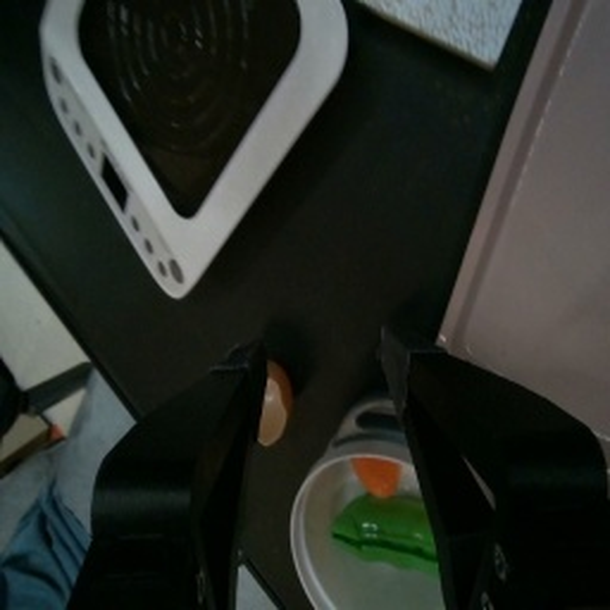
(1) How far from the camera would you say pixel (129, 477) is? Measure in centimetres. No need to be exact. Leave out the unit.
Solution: 7
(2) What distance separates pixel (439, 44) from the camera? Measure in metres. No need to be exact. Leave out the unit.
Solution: 0.18
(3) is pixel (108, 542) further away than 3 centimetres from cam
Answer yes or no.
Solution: yes
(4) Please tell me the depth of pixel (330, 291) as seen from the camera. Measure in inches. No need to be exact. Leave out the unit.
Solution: 9
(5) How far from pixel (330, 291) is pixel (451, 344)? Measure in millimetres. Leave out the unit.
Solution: 74
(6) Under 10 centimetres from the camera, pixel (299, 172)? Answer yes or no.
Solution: no
